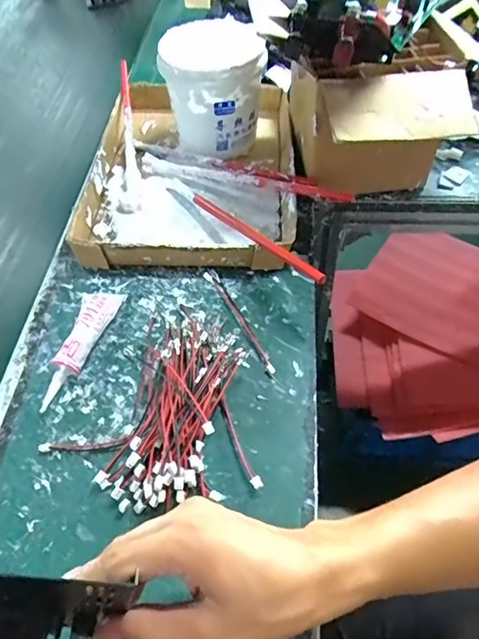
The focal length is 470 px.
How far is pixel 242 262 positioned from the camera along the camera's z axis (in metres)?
0.491

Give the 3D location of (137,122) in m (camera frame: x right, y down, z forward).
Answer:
(-0.146, -0.281, 0.674)

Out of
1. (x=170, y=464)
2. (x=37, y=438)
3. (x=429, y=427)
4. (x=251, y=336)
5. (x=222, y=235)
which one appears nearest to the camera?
(x=170, y=464)

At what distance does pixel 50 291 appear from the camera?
1.627ft

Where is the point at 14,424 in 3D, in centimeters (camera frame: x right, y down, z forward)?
(-19.6, 9.1, 41.0)

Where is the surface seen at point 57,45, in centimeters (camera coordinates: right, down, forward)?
(-33.8, -50.8, 87.4)

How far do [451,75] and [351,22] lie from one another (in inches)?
4.85

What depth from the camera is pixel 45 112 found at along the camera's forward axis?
0.732 meters

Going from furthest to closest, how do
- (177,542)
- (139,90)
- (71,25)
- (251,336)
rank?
(71,25)
(139,90)
(251,336)
(177,542)

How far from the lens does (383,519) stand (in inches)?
11.51

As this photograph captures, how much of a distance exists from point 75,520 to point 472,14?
73.8cm

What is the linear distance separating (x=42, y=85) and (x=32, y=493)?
687 mm

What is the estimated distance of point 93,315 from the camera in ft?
1.466

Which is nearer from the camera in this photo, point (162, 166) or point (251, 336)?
point (251, 336)

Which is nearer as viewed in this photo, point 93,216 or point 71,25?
point 93,216

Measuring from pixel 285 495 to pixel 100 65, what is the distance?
2.522ft

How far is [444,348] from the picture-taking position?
0.935 meters

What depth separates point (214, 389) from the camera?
39.1cm

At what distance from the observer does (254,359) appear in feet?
1.428

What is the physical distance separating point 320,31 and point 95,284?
32.5cm

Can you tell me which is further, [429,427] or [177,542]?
[429,427]

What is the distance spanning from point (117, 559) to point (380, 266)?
90.1cm

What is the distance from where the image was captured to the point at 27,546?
0.352 m
